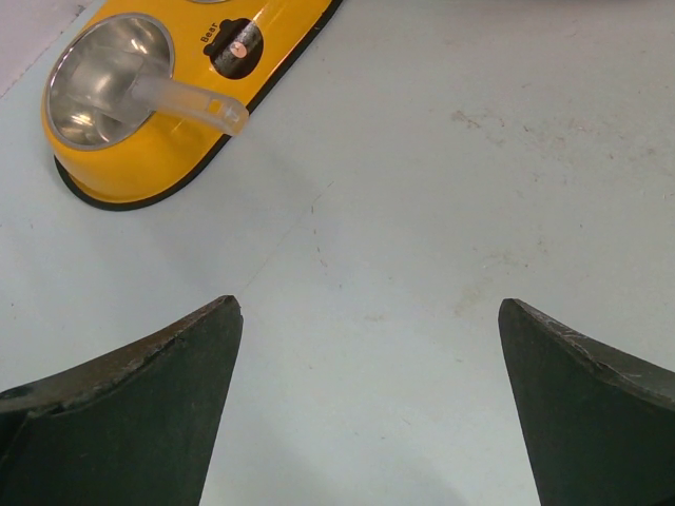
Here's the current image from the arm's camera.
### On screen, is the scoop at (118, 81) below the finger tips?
no

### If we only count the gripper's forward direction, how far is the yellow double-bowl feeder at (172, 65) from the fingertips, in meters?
0.293 m

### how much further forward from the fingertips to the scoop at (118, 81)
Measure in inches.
12.8 in

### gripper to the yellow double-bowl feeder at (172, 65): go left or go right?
left

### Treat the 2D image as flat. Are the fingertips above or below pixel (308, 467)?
above

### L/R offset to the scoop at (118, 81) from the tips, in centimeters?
left 24.2 cm

